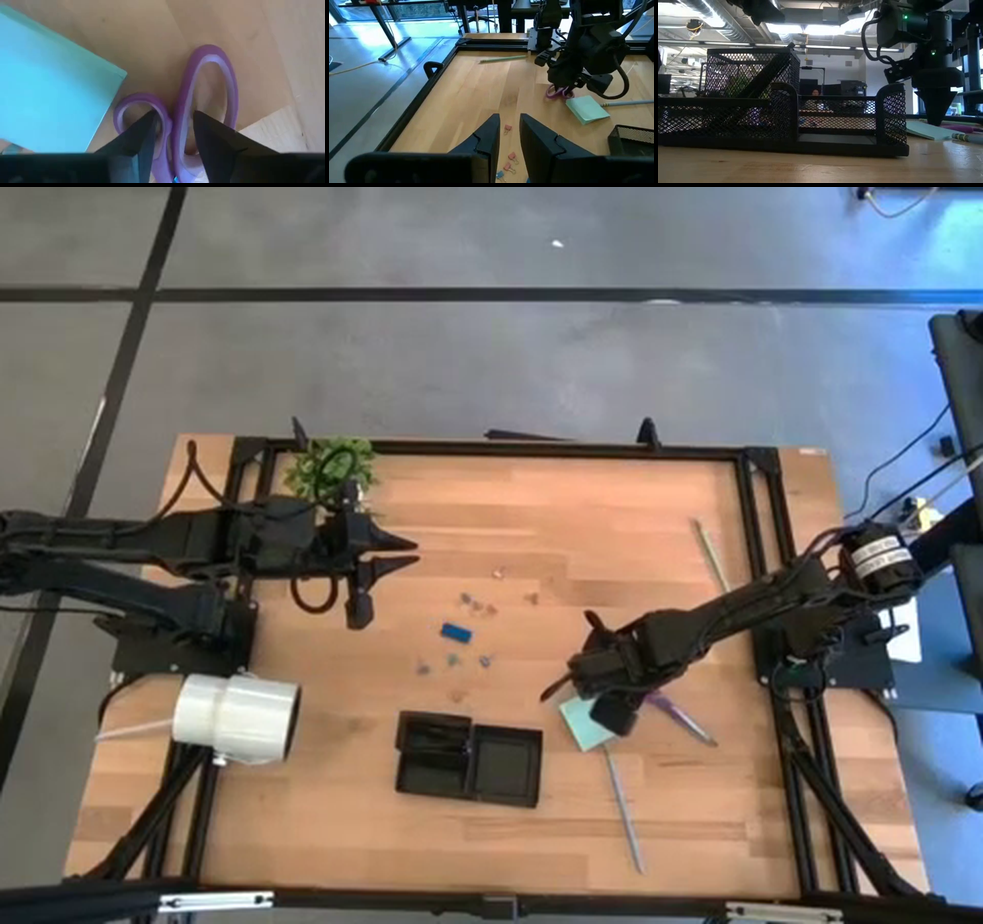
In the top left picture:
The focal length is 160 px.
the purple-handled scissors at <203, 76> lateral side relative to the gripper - Right
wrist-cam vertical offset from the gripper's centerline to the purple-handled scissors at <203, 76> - Up: 2.8cm
